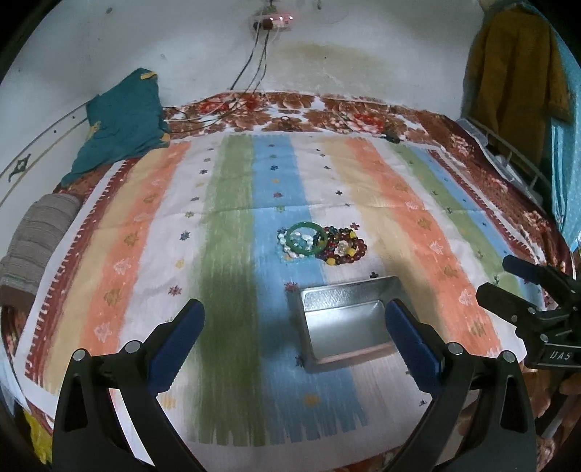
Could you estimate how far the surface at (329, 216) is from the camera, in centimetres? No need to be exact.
It's about 45cm away.

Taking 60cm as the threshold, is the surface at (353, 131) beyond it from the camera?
Yes.

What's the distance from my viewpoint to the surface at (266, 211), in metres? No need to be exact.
I'd estimate 0.45m.

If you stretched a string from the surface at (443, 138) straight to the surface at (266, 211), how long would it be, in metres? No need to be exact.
Around 1.01m.

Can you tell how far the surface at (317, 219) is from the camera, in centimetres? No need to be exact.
About 44cm from the camera.

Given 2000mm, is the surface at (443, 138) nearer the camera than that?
Yes.

